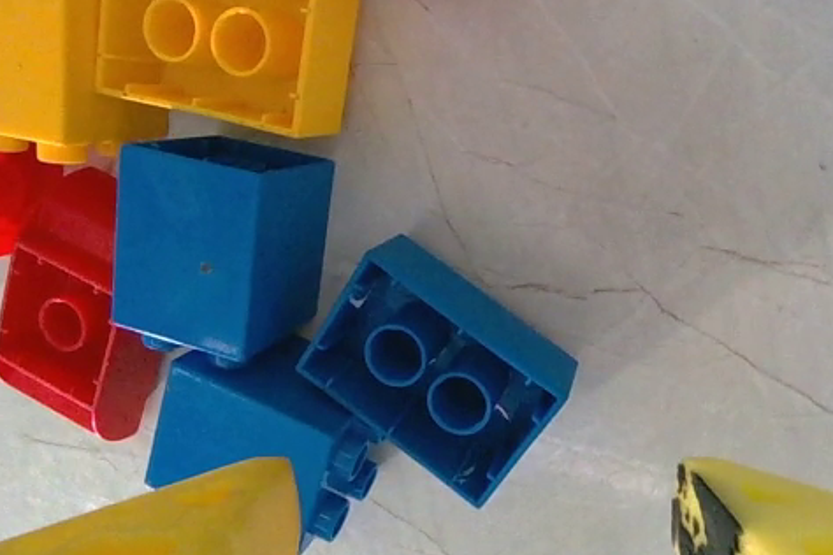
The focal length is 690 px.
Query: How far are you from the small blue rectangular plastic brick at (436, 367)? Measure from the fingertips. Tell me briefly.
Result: 5.2 centimetres.
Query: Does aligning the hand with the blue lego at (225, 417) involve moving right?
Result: No
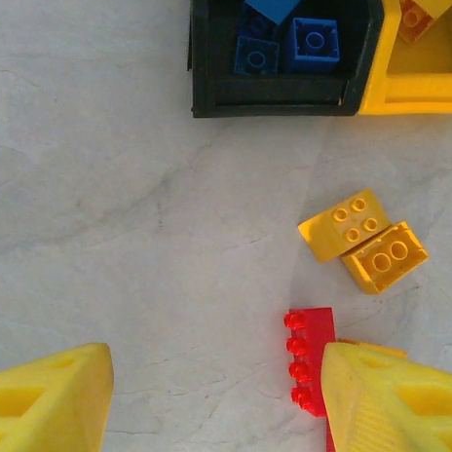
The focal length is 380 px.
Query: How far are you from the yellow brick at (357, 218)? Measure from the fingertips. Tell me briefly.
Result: 20.6 centimetres.
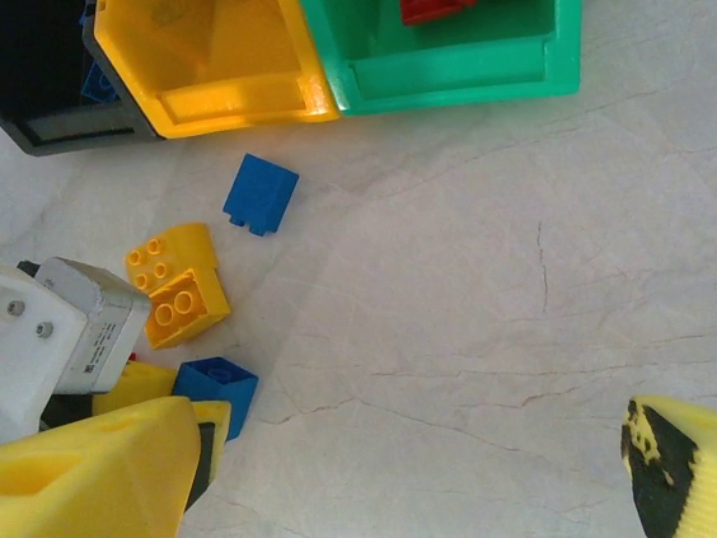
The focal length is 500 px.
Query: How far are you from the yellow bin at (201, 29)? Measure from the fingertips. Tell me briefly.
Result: 31.4 centimetres.
